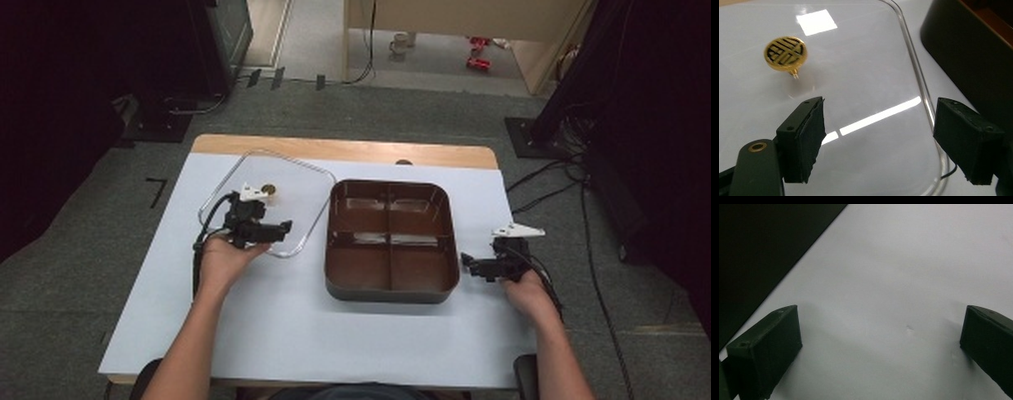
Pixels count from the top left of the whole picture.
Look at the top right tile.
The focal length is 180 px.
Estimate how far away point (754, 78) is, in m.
0.17
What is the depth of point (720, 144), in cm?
14.4
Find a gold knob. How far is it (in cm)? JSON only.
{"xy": [785, 51], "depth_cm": 14.5}
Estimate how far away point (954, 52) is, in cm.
17.3
